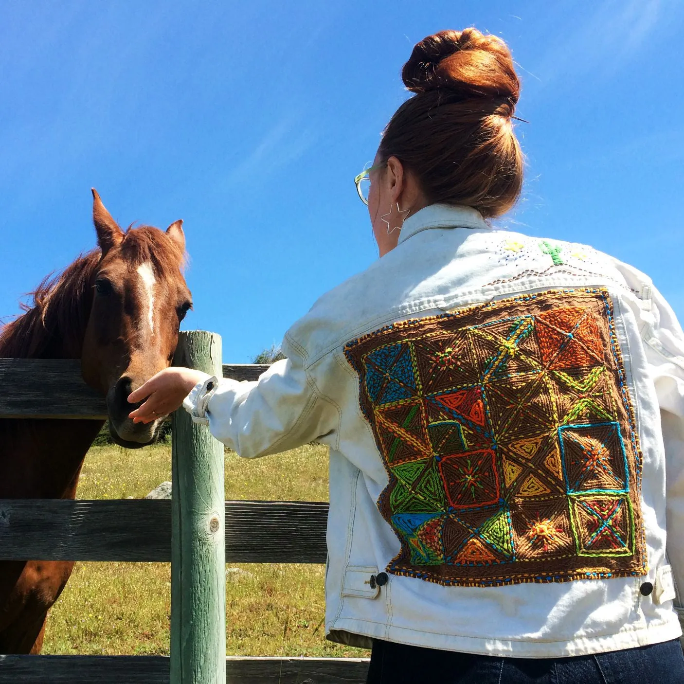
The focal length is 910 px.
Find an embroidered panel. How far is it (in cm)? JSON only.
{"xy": [507, 441], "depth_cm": 115.2}
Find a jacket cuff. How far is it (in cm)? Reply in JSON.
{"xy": [200, 399], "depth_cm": 134.7}
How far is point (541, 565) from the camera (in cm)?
112.9
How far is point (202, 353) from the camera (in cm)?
180.7
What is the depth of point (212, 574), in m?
1.742
